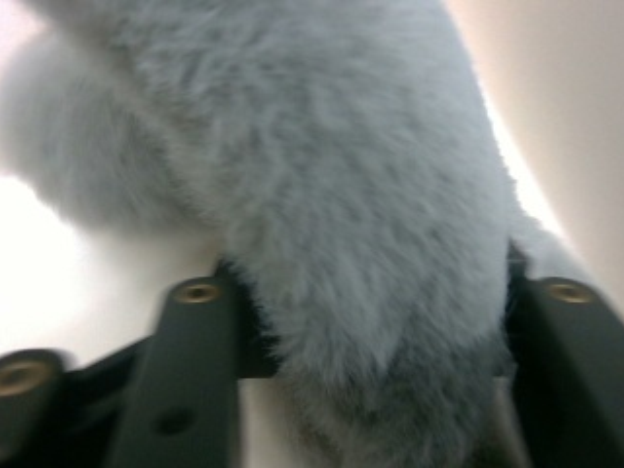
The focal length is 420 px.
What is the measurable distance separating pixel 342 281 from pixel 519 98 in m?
0.155

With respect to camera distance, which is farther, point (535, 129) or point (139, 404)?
point (535, 129)

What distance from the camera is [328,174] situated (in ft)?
0.213

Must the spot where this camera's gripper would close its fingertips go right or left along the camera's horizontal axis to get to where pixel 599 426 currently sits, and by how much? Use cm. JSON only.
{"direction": "right", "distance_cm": 1.9}

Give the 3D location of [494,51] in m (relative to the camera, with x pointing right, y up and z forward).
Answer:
(0.079, 0.079, 0.180)

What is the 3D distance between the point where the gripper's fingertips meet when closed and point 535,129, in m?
0.114

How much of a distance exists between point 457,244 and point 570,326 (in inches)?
0.84

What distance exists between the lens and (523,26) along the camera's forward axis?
0.607ft

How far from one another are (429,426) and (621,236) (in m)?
0.160

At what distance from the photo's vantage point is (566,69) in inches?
7.31

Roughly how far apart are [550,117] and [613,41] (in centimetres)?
5.9

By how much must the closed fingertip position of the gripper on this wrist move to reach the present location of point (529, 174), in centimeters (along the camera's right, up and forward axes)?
(7.6, 2.7, 6.2)

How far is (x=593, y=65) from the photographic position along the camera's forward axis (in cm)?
19.0

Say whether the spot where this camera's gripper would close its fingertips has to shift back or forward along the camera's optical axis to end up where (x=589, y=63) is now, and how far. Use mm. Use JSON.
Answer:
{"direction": "forward", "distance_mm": 78}

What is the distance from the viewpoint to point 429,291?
0.067 meters

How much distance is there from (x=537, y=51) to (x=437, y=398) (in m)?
0.178

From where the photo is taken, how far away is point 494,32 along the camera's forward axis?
18.1 centimetres

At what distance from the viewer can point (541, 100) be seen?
180mm

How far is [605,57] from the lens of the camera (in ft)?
0.629

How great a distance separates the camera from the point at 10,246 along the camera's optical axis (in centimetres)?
13.3

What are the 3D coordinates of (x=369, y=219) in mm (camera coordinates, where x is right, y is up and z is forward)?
(9, 2, 65)

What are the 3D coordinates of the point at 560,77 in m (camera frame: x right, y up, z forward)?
(0.112, 0.071, 0.184)

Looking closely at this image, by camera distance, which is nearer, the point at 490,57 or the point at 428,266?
the point at 428,266

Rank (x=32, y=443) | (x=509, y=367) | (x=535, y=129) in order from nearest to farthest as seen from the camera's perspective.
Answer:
1. (x=32, y=443)
2. (x=509, y=367)
3. (x=535, y=129)

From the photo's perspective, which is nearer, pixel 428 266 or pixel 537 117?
pixel 428 266

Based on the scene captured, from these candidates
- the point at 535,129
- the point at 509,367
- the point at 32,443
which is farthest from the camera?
the point at 535,129
